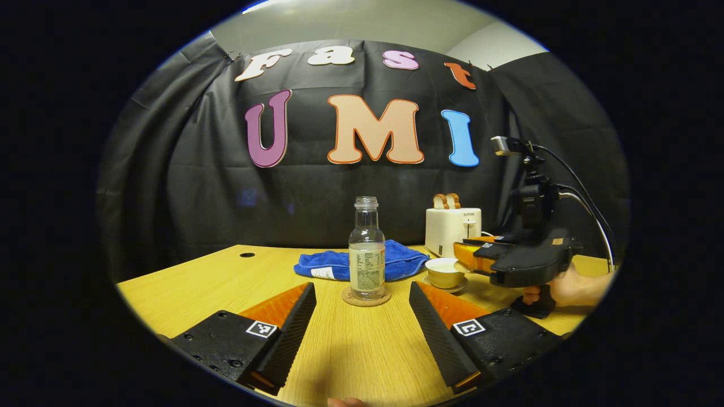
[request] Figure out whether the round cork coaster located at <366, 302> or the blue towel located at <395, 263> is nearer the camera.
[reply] The round cork coaster is closest.
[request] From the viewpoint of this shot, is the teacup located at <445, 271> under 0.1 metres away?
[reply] No
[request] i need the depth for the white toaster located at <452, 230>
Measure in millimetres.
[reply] That's 434 millimetres.
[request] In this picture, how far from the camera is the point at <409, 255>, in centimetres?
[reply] I'd estimate 43.8 centimetres.
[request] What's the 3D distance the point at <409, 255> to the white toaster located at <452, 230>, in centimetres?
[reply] About 13.9 centimetres, straight-line.
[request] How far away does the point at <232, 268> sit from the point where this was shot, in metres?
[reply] I'd say 0.383 metres.
